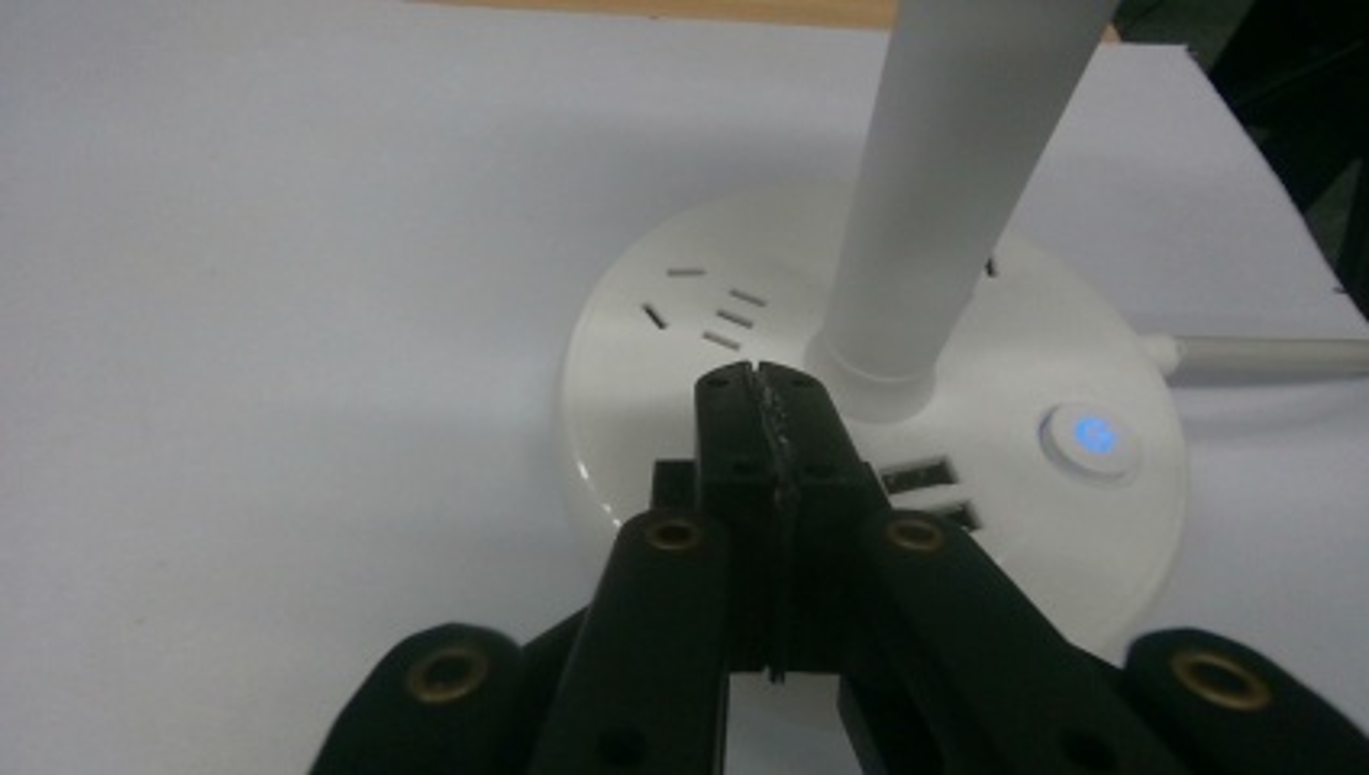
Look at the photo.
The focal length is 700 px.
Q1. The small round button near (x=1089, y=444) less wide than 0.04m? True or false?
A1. True.

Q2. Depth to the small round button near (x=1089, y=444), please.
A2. Approximately 0.123m.

